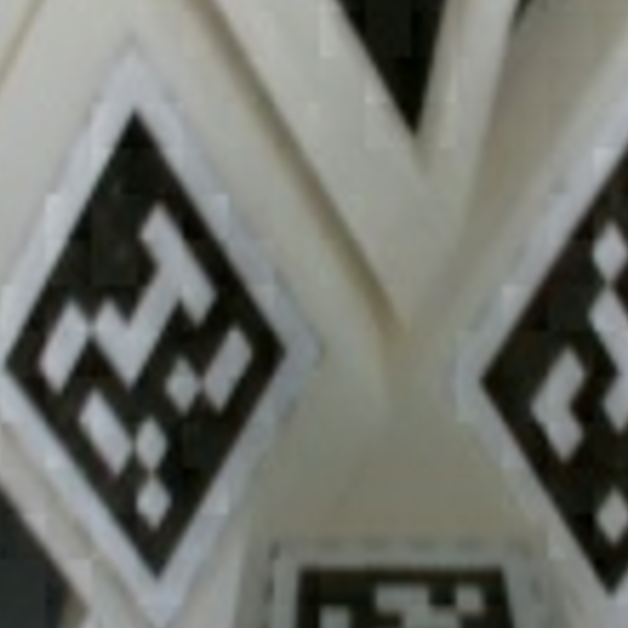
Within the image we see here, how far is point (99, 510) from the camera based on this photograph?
0.432 feet

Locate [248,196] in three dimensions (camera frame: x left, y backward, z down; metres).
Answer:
(0.009, -0.126, -0.009)

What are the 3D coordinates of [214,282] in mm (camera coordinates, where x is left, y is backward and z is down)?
(14, -127, -2)

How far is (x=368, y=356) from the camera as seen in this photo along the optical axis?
13.1 centimetres

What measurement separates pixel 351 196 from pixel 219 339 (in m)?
0.02

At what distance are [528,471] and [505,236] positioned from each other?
0.02 metres

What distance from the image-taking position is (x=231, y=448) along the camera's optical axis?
5.15 inches

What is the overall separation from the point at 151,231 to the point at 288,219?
0.02 metres

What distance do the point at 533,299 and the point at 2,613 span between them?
0.13 meters

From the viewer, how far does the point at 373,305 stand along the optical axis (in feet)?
0.44

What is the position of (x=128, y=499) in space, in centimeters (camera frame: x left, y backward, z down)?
(2.7, -13.2, 1.5)

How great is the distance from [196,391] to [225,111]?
0.02 m

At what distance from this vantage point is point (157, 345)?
0.13m

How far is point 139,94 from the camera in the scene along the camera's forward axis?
0.403 ft

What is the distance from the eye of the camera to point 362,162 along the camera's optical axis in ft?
0.43

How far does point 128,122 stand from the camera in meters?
0.12

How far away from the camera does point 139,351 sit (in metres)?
0.13
